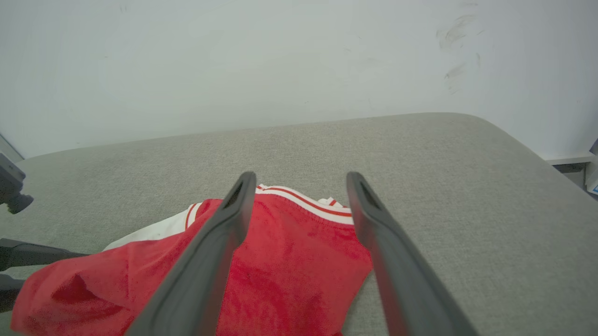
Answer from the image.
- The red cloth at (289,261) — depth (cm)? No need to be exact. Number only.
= 16
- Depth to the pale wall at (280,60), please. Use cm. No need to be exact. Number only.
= 54
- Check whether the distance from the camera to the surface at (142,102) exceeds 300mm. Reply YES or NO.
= YES.
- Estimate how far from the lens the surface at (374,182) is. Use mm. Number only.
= 279
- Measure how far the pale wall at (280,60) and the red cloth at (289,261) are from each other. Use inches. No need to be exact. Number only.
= 19
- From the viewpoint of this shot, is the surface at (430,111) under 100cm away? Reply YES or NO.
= YES.
